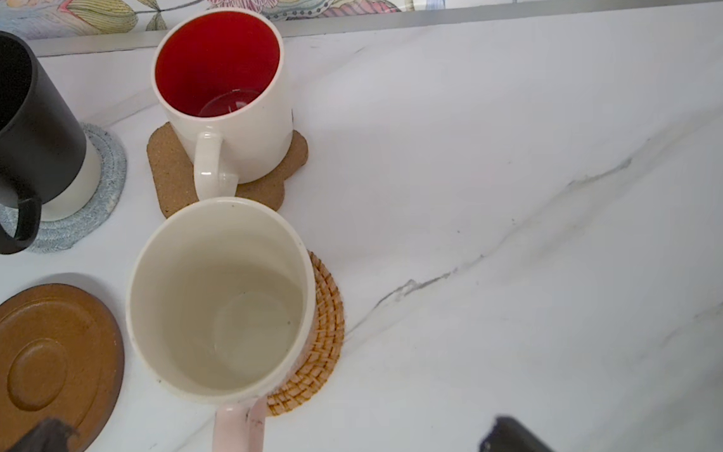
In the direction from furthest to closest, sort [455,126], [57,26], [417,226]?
[57,26] > [455,126] > [417,226]

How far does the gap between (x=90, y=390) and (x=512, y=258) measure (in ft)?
0.919

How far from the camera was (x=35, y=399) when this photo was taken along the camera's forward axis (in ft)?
0.774

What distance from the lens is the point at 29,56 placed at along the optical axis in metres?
0.213

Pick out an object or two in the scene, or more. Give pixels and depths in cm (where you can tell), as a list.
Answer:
- tan coaster (163, 155): 30.7 cm
- golden rattan coaster (322, 340)
- grey coaster (108, 185): 29.4 cm

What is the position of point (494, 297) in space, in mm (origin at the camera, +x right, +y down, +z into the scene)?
(80, 41, 296)

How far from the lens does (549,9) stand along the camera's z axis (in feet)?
1.368

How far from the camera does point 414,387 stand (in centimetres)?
27.0

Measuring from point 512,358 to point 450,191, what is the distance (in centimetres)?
10.8

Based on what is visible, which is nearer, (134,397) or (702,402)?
(134,397)

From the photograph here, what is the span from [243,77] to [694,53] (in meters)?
0.350

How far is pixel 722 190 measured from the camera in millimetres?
338

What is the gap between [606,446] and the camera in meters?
0.271

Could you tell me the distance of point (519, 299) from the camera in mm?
297

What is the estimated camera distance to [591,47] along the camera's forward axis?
0.382 m

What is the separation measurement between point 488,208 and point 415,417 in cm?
13.9

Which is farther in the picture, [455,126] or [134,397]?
[455,126]

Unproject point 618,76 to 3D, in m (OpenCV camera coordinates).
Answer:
(0.191, -0.109, 0.371)
